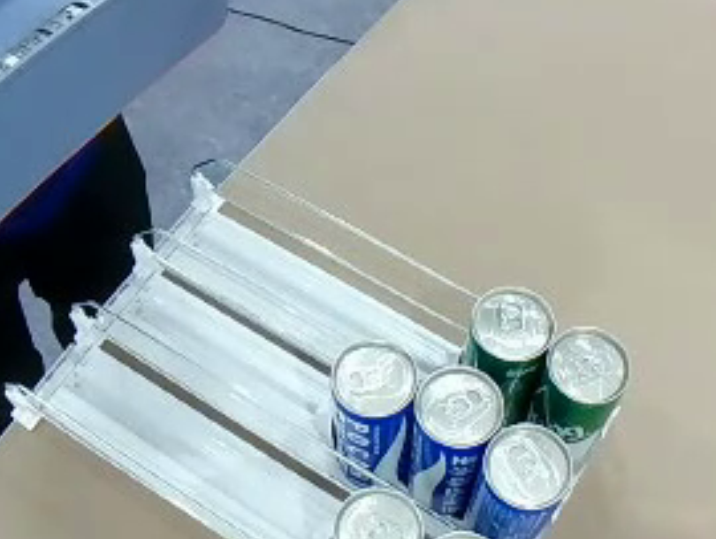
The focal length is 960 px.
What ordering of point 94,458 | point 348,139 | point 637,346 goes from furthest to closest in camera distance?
point 348,139
point 637,346
point 94,458

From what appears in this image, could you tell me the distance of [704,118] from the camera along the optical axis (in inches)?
33.36

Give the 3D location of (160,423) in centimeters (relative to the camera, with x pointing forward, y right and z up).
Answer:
(68.3, -14.5, -11.0)

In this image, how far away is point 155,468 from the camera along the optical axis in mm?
665

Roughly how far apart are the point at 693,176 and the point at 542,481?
40.6 centimetres

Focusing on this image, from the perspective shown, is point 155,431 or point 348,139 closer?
point 155,431

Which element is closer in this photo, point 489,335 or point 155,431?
point 489,335

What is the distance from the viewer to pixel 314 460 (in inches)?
26.28

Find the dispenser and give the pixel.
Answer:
(200, 375)

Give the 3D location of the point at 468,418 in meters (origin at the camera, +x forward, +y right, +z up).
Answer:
(0.538, 0.063, -0.084)

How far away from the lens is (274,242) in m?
0.768

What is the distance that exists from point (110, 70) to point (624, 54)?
55.1 centimetres

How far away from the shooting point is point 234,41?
7.242 ft

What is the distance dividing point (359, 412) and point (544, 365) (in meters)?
0.119

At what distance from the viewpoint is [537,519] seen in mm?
533

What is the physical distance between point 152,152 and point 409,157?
129.6cm

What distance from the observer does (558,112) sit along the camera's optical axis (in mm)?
845

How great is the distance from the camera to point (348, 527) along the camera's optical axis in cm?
52.3
